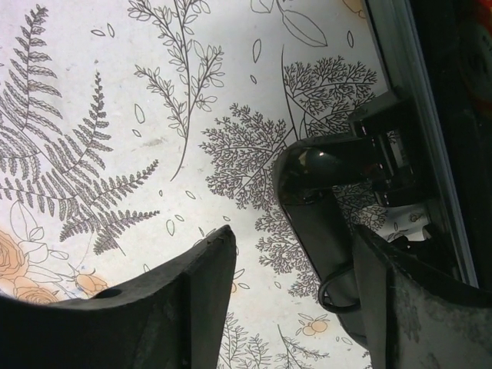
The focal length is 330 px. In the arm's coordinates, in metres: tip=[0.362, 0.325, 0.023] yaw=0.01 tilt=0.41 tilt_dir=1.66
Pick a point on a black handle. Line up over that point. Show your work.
Black handle: pixel (316, 200)
Spot straight below the gripper: (293, 229)
Offset right in the picture ~ 0.009 m
Offset up in the picture ~ 0.019 m
Picture right, in the arm's axes = (cos(yaw), sin(yaw)) = (cos(0.01), sin(0.01)) = (1.000, 0.010)
Picture up, in the arm's axes = (-sin(yaw), cos(yaw)) = (-0.010, 1.000)
Move = offset right * picture right + offset up * picture up = 0.009 * (1.000, 0.010) + 0.019 * (-0.010, 1.000) = (0.009, 0.019) m
Goal = tip + move = (0.362, 0.325) + (0.009, 0.019) = (0.371, 0.344) m
Distance to move = sqrt(0.009**2 + 0.019**2) = 0.021 m
Lined up already (within 0.02 m)? 0.021 >= 0.02, so no
